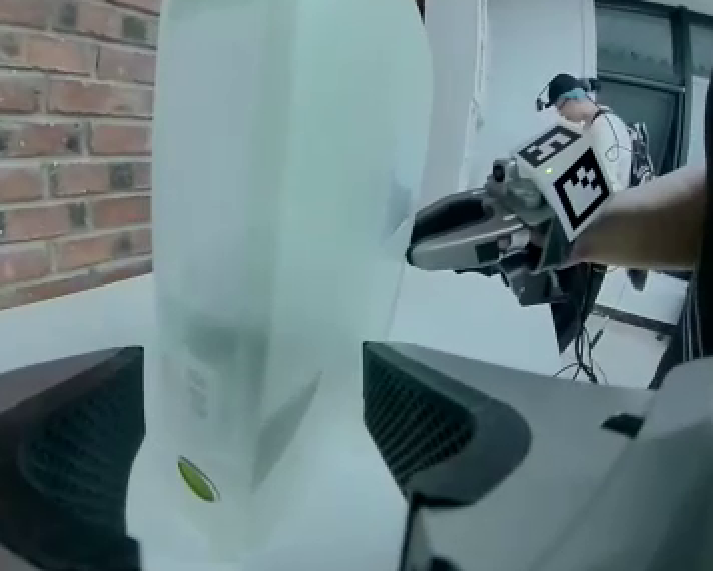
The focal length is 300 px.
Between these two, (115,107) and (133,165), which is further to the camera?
(133,165)

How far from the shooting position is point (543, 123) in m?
2.032

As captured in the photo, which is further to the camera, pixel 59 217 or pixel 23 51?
pixel 59 217

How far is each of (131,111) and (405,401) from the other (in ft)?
1.639

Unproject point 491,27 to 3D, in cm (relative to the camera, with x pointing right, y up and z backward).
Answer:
(122.2, 189.4, -184.7)

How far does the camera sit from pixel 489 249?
10.48 inches

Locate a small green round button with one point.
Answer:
[199,481]

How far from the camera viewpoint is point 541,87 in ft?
6.349

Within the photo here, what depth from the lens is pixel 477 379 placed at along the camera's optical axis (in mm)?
71

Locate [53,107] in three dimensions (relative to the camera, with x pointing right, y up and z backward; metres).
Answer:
(-0.383, 0.210, -0.212)

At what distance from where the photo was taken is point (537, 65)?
1879mm

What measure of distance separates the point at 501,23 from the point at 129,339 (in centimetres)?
294.7

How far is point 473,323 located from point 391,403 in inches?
20.06

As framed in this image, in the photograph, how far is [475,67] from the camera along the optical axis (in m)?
1.136

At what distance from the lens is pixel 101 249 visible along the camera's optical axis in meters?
0.364

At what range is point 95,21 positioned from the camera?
0.199 meters

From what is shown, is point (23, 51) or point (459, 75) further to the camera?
point (459, 75)

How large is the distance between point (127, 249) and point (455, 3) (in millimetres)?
1638
